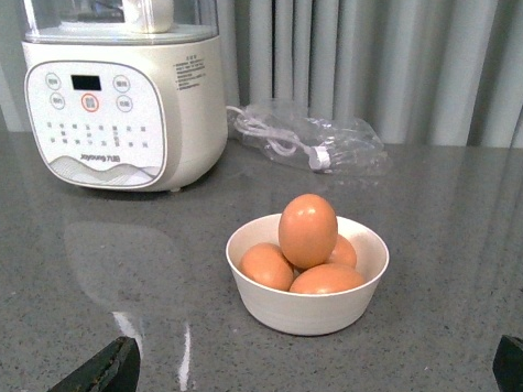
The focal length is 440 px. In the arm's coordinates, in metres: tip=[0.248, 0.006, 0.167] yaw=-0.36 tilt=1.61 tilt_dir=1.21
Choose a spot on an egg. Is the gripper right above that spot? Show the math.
Egg: at (308, 230)
Where the gripper would land: below the image
Error right in the image ~ 0.015 m
Error up in the image ~ 0.194 m
Image right, in the arm's axes = (cos(yaw), sin(yaw)) = (cos(-0.36), sin(-0.36)) = (0.936, -0.352)
Image up, in the arm's axes = (-sin(yaw), cos(yaw)) = (0.352, 0.936)
Move = error right * image right + error up * image up = 0.015 * (0.936, -0.352) + 0.194 * (0.352, 0.936) = (0.082, 0.176) m
New position = tip + move = (0.248, 0.006) + (0.082, 0.176) = (0.330, 0.182) m
Length of the move = sqrt(0.082**2 + 0.176**2) = 0.194 m
Lined up (within 0.02 m)? 0.194 >= 0.02, so no
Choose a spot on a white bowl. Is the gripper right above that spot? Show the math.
White bowl: at (307, 306)
Where the gripper would land: below the image
Error right in the image ~ 0.012 m
Error up in the image ~ 0.157 m
Image right, in the arm's axes = (cos(yaw), sin(yaw)) = (cos(-0.36), sin(-0.36)) = (0.936, -0.352)
Image up, in the arm's axes = (-sin(yaw), cos(yaw)) = (0.352, 0.936)
Move = error right * image right + error up * image up = 0.012 * (0.936, -0.352) + 0.157 * (0.352, 0.936) = (0.066, 0.143) m
New position = tip + move = (0.248, 0.006) + (0.066, 0.143) = (0.314, 0.149) m
Length of the move = sqrt(0.066**2 + 0.143**2) = 0.157 m
Lined up (within 0.02 m)? 0.157 >= 0.02, so no
